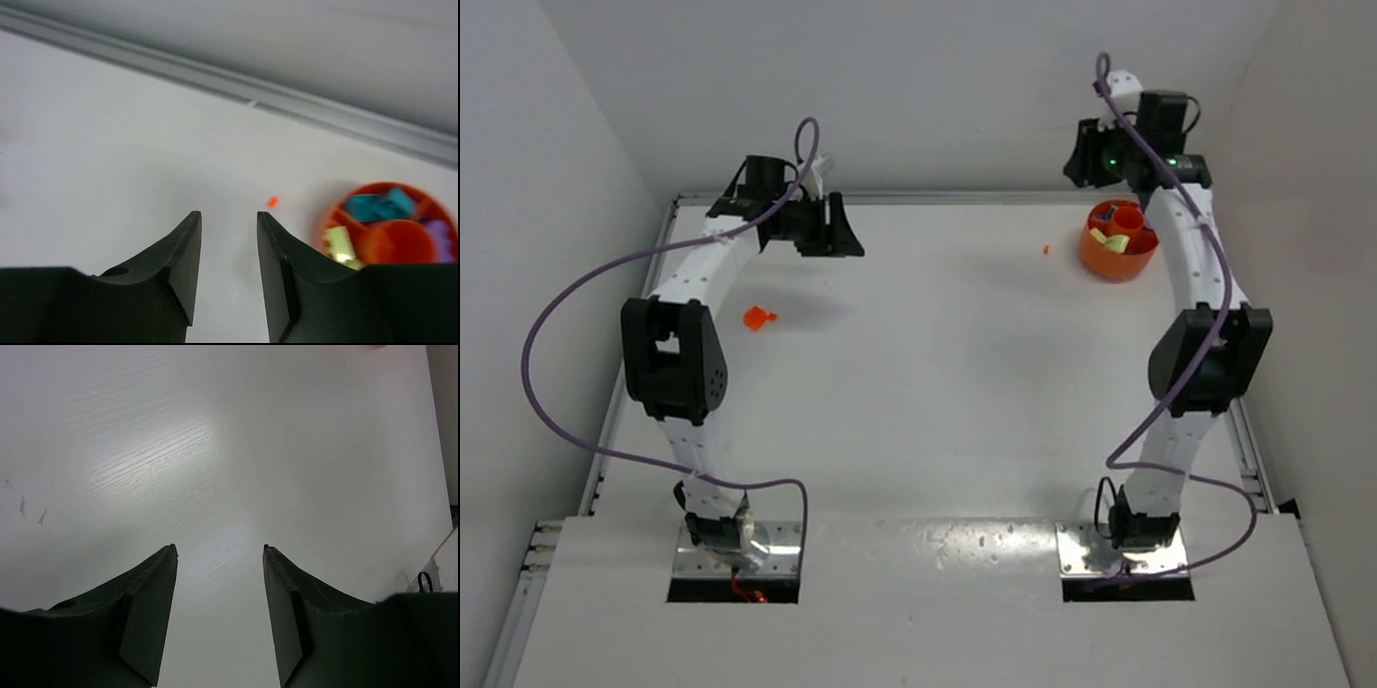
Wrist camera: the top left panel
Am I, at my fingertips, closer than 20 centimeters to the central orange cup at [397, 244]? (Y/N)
N

